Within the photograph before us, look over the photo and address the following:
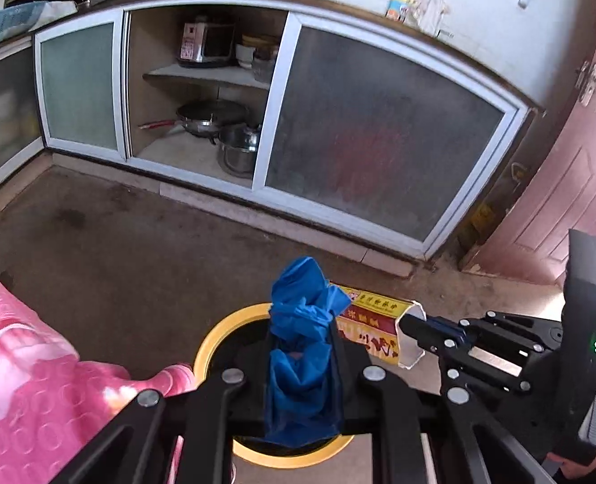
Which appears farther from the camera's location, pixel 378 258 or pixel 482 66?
pixel 378 258

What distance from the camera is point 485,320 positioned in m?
0.167

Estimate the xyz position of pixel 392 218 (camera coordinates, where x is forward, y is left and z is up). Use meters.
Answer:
(0.809, -0.289, 0.074)

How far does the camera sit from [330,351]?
87mm

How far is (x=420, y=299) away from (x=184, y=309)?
77.8 centimetres

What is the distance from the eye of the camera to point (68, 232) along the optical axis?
2.414 feet

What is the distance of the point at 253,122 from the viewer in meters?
1.037

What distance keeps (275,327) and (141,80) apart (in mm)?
1014

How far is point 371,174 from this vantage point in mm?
731

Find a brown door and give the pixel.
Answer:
(592, 151)

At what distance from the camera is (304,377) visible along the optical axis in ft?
0.264

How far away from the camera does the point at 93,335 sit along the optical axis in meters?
0.552

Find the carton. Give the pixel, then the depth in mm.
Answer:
(372, 322), 176 mm

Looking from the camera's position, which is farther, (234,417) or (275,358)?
(275,358)

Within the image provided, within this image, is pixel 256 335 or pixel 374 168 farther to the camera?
pixel 374 168

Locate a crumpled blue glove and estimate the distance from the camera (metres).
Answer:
[300,335], 0.097 metres

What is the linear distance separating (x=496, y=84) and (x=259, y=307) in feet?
2.331

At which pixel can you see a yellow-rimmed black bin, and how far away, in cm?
[229, 331], 40.4 cm

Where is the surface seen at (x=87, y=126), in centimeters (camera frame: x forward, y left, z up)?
(77.9, 82.8, 46.6)

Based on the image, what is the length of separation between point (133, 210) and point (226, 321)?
28.43 inches

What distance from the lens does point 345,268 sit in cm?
92.4
